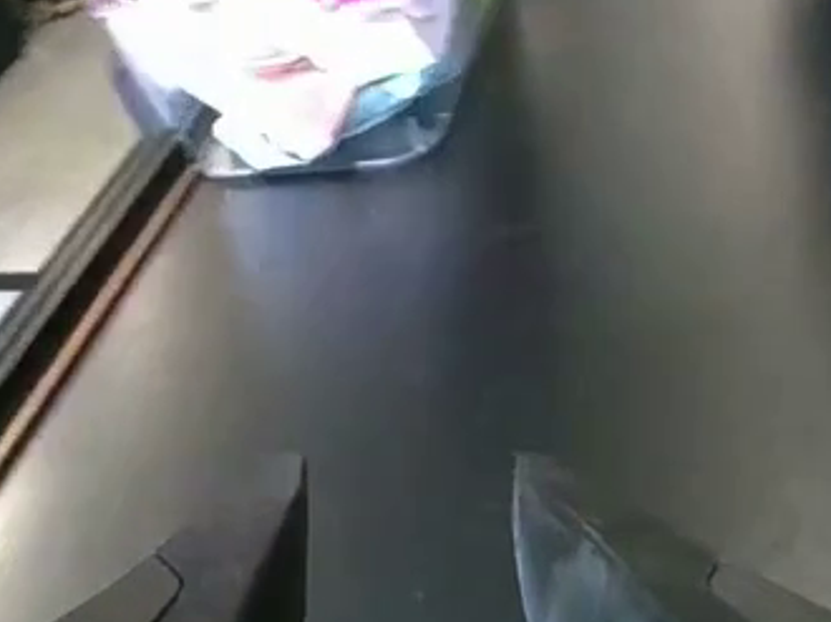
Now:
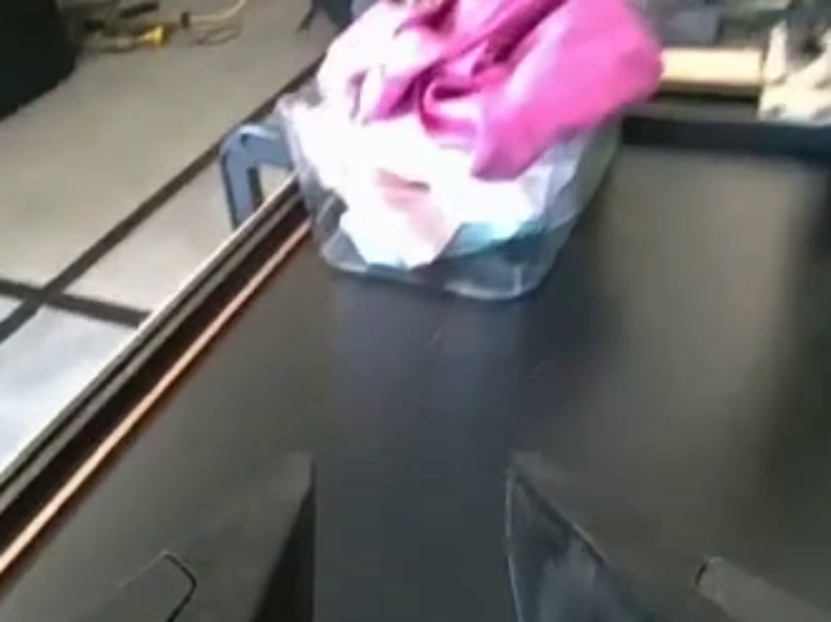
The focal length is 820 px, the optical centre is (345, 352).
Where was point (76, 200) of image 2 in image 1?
[52, 177]
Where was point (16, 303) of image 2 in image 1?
[15, 293]
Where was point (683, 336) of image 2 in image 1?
[645, 162]
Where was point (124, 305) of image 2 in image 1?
hidden
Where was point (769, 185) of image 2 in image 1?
out of view
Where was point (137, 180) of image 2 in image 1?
[108, 143]
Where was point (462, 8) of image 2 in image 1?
out of view
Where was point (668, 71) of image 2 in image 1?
out of view
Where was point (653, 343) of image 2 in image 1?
[610, 179]
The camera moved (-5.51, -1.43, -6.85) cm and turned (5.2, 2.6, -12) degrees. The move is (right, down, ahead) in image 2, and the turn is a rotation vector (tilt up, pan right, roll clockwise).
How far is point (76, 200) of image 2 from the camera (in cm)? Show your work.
In image 1: (52, 177)
Lens distortion: small
Without the rotation = (52, 177) rotated by (-5.2, -2.6, 12) degrees = (51, 190)
Shift in x = 51 - 76 = -25 px
Pixels from centre = 51 - 345 = -294 px
Depth = (focal length * move right - pixels from centre * move ahead) / shift = (820 * (-5.51) - (-294) * (-6.85)) / (-25) = (-4518.2 - 2013.9) / (-25) = -6532.1 / (-25) = 261.3 cm
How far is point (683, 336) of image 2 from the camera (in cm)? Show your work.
In image 1: (645, 162)
Lens distortion: small
Without the rotation = (645, 162) rotated by (-5.2, -2.6, 12) degrees = (624, 301)
Shift in x = 624 - 683 = -59 px
Pixels from centre = 624 - 345 = 279 px
Depth = (focal length * move right - pixels from centre * move ahead) / shift = (820 * (-5.51) - 279 * (-6.85)) / (-59) = (-4518.2 - (-1911.15)) / (-59) = -2607.05 / (-59) = 44.2 cm
